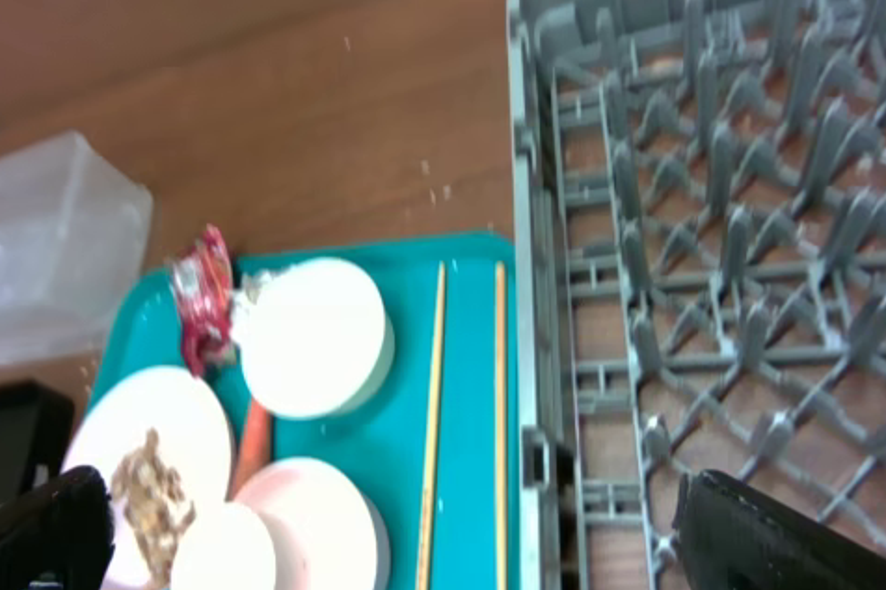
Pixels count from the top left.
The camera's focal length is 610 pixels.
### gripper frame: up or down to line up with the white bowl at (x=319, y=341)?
down

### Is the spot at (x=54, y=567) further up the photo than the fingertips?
nope

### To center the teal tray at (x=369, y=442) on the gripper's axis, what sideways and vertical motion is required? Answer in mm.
20 mm left, 217 mm down

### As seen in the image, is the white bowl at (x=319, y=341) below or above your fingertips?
above

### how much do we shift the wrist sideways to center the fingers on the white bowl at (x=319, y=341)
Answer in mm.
57 mm left

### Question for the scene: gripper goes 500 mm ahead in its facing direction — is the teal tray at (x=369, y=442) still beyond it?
nope

